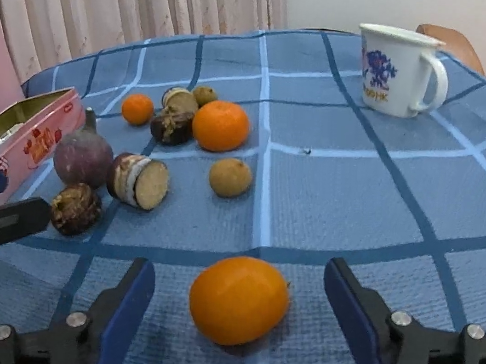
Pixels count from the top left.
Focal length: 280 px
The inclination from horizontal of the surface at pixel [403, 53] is 86 deg.
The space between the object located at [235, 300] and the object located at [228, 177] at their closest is 7.2 cm.
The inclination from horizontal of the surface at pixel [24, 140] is 85 deg.
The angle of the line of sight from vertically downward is 52 deg.
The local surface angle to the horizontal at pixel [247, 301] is 29 deg.
